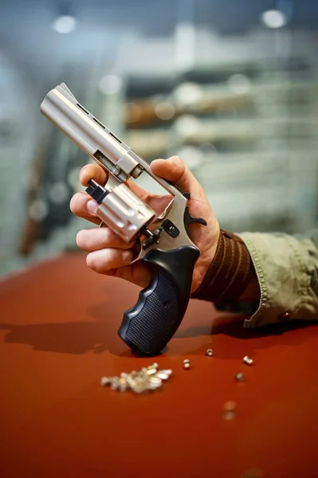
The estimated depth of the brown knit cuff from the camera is 0.71 m.
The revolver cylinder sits 0.66 m from the camera.
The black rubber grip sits 0.65 m from the camera.
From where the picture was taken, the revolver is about 0.65 m away.
